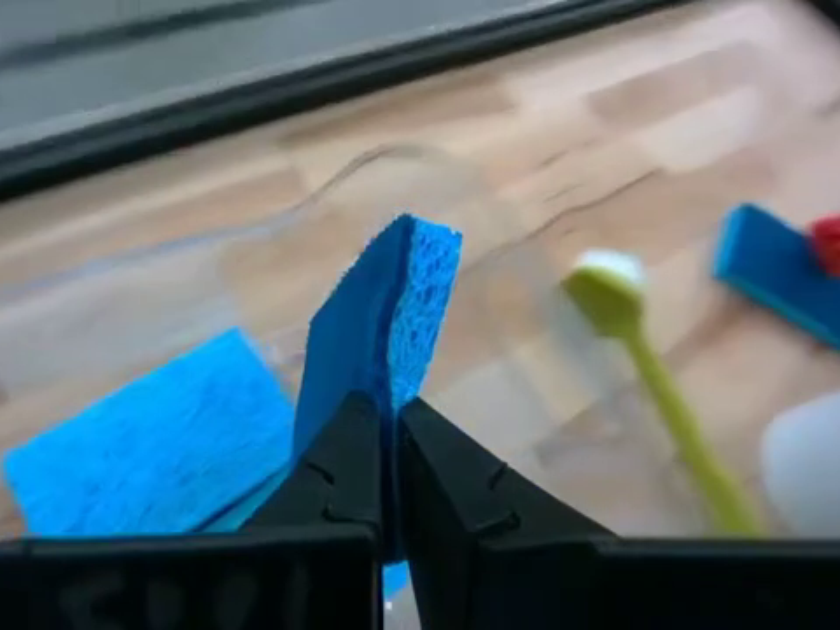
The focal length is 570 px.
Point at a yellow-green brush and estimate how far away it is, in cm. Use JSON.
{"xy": [602, 286], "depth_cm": 28.4}
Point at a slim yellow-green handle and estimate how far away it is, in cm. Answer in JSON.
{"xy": [734, 517], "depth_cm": 26.2}
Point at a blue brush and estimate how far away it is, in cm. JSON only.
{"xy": [769, 268], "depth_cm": 33.9}
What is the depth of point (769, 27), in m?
0.475
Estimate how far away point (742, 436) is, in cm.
28.9
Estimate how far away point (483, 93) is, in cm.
36.8
